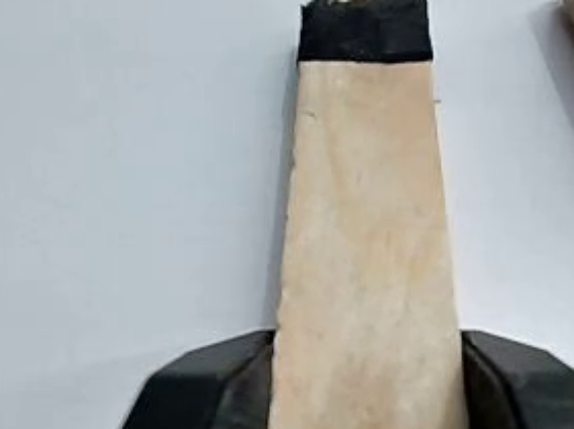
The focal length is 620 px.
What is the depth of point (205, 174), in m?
0.125
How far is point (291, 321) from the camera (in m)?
0.094
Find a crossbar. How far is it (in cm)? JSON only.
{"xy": [368, 266], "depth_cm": 9.9}
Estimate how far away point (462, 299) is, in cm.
10.8
